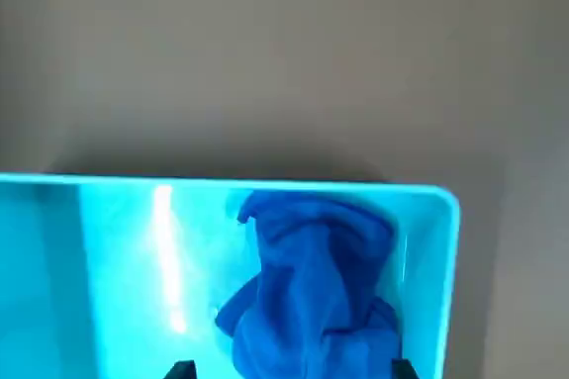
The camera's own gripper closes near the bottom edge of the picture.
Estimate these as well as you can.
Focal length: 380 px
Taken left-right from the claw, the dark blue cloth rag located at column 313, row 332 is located 0.5 cm right.
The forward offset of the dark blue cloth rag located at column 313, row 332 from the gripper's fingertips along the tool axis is 8.8 cm.
